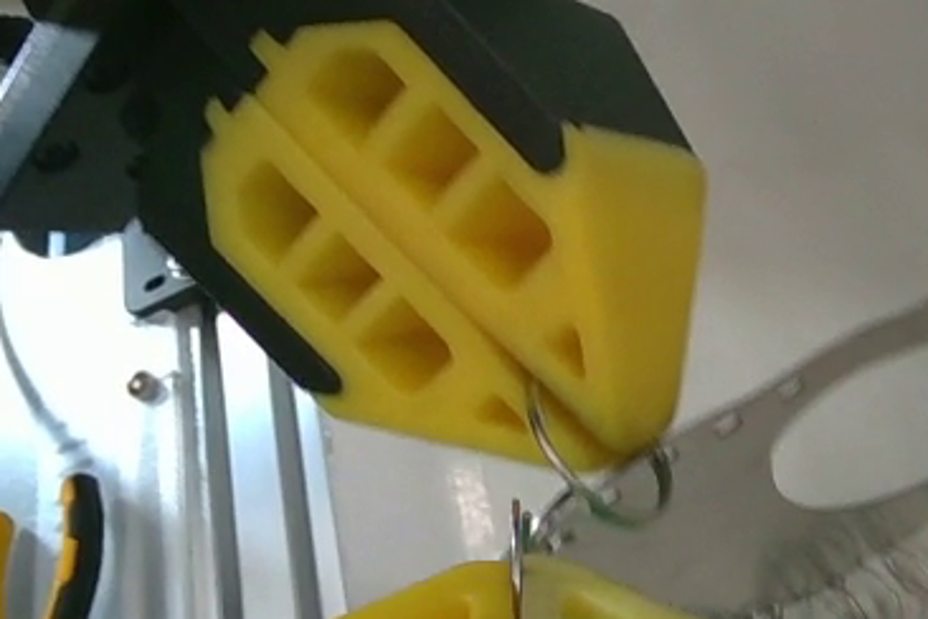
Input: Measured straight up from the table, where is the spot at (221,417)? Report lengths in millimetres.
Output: 0 mm
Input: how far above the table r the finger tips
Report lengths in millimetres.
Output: 189 mm
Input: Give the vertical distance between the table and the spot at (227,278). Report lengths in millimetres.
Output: 189 mm
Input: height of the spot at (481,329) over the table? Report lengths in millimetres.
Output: 182 mm
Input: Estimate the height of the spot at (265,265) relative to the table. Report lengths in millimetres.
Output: 190 mm
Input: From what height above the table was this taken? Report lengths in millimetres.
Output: 280 mm
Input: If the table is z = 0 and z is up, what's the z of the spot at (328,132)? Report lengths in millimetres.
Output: 200 mm
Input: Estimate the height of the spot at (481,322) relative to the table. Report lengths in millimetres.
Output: 183 mm
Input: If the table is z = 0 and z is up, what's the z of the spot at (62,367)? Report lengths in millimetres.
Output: 0 mm
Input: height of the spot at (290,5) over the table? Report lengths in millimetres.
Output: 210 mm
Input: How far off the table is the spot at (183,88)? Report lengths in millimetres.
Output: 203 mm
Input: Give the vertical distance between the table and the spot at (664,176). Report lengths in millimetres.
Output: 182 mm
